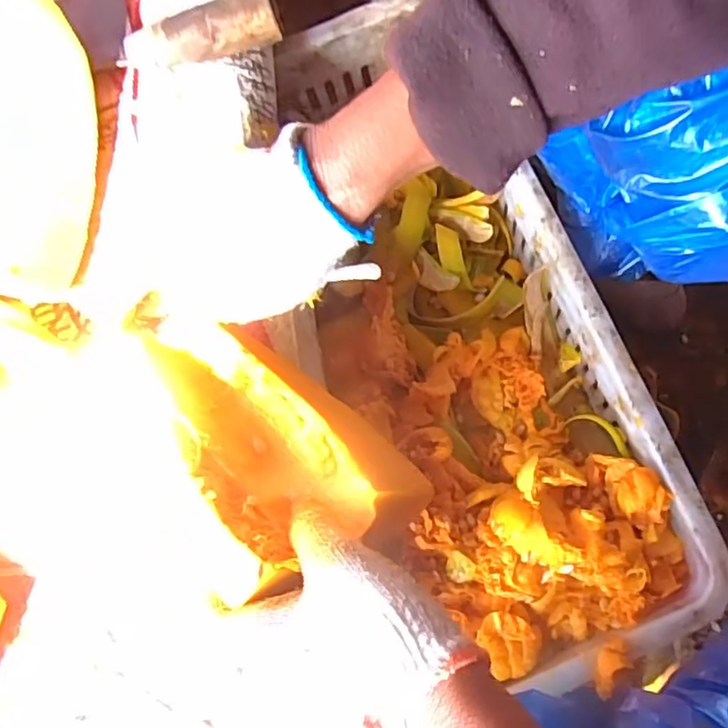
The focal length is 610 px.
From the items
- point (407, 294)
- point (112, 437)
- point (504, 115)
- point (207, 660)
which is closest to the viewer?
point (504, 115)

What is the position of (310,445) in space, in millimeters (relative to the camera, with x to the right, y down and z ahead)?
(-27, 45, 335)

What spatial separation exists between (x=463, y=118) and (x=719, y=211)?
0.140 m

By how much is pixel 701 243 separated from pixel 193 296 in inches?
11.60

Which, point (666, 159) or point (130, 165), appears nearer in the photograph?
point (666, 159)

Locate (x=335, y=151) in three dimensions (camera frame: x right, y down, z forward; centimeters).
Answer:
(-1.0, -8.8, 26.9)

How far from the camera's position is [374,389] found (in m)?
0.459

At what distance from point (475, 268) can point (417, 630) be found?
1.143ft

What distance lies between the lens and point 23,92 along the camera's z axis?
0.434m

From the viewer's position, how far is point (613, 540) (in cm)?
38.0

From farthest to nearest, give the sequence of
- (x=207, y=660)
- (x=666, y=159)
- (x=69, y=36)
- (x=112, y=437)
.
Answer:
(x=69, y=36), (x=112, y=437), (x=207, y=660), (x=666, y=159)

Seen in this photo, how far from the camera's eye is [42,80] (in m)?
0.435

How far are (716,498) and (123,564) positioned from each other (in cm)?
58.7

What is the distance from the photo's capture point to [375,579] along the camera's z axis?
25.8 cm

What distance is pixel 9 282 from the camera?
40.5 centimetres

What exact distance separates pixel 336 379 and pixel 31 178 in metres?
0.230

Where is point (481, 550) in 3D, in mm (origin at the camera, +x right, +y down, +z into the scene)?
(81, 127, 396)

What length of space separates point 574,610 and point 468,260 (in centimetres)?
29.4

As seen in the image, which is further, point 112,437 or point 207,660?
point 112,437

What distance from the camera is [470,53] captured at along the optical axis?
240 mm

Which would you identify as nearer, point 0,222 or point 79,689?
point 79,689

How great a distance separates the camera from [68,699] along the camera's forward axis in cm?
35.0

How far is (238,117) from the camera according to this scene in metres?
0.437
